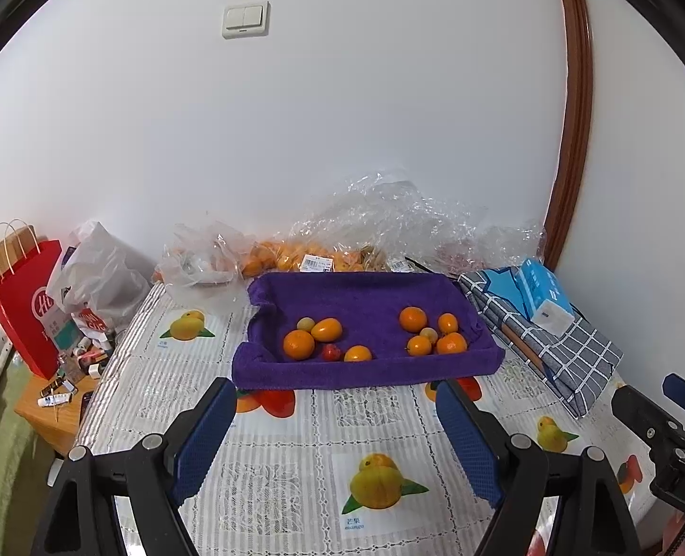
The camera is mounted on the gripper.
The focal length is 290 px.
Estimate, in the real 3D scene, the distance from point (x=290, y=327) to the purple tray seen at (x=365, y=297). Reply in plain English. A string stretched from point (x=290, y=327) to the purple tray seen at (x=365, y=297) would measure 5.8 inches.
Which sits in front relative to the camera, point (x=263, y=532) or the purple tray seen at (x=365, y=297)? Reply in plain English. From the camera's viewpoint, the closer of point (x=263, y=532) and the purple tray seen at (x=365, y=297) is point (x=263, y=532).
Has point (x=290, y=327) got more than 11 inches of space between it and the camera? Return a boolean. true
